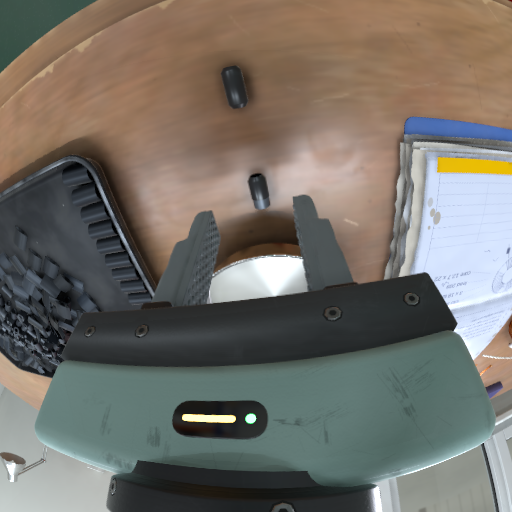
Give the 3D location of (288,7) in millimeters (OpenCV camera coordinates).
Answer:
(21, -160, 114)

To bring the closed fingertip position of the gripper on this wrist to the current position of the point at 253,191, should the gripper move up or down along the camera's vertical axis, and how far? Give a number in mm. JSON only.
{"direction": "up", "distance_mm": 24}

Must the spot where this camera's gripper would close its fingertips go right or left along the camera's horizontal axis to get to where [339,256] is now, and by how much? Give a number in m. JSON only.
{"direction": "right", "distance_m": 0.032}

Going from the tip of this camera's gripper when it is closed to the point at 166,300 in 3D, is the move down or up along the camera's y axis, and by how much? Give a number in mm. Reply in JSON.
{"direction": "down", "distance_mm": 39}

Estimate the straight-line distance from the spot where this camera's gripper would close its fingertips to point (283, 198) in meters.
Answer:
0.06

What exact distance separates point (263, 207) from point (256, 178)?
2.3 centimetres

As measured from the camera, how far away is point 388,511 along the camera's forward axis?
0.58 m

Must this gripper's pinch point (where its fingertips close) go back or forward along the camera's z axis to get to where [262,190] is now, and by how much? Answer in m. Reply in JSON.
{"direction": "forward", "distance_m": 0.034}

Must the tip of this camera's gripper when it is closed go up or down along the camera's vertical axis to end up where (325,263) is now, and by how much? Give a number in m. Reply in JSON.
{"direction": "down", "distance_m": 0.025}

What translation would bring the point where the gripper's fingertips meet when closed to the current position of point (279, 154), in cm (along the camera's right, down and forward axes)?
(1.8, -5.1, 3.0)

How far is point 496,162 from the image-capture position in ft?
0.48

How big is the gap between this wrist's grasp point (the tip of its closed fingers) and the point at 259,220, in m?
0.06

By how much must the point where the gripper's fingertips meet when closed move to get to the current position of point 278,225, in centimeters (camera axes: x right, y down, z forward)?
(1.9, -0.3, 6.6)

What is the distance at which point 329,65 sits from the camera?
0.455ft

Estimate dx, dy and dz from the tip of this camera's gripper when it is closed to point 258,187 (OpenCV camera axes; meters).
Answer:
(0.002, -0.027, 0.032)

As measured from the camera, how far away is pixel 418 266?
0.20m

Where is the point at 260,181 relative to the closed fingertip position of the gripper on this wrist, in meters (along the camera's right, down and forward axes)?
(0.004, -0.031, 0.030)

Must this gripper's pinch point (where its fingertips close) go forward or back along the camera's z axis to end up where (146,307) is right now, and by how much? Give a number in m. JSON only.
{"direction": "back", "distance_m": 0.065}

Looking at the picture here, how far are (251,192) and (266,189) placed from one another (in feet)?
0.04

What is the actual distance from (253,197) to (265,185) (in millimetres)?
13
